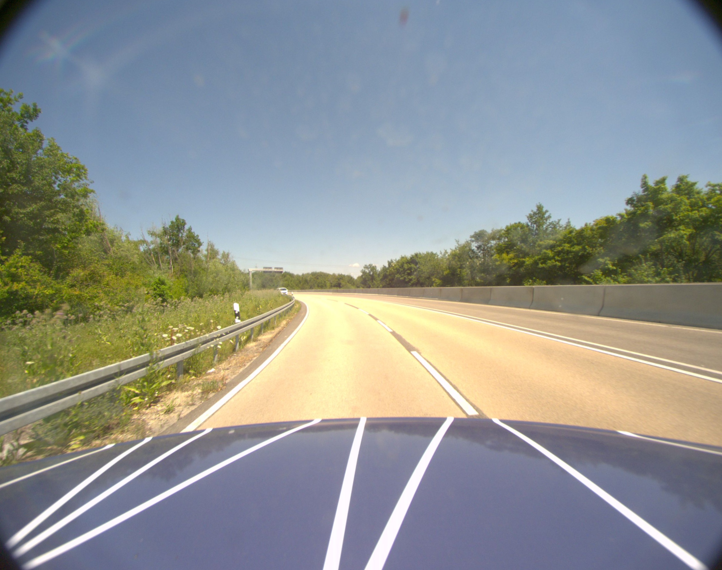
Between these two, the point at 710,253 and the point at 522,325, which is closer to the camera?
the point at 522,325

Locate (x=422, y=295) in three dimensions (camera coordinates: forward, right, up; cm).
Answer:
(2728, 657, -117)

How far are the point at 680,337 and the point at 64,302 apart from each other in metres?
19.1

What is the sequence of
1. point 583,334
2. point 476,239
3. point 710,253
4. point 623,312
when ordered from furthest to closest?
point 476,239, point 710,253, point 623,312, point 583,334

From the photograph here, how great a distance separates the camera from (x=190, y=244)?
3828 centimetres

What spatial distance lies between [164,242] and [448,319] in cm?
4625

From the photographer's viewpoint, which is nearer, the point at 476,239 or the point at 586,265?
the point at 586,265

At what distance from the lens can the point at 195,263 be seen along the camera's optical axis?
27.2 metres

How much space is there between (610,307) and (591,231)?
44.7 feet

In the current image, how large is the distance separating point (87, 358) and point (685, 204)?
89.3 ft

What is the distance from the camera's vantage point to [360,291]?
158 feet

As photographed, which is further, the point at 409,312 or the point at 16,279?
the point at 409,312

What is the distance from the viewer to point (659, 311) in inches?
308

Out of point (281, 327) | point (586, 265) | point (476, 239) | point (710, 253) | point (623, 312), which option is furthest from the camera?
point (476, 239)

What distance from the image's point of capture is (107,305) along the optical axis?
1230 cm

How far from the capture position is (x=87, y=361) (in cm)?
551

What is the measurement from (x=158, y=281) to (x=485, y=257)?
112 feet

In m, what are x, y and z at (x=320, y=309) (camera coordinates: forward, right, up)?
(21.22, -3.27, -2.02)

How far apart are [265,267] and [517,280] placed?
70.1 m

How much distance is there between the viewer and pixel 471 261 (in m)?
41.5

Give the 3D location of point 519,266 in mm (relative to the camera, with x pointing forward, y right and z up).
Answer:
(25260, 15705, 1834)

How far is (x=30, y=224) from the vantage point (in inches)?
459

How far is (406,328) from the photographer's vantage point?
32.8 feet
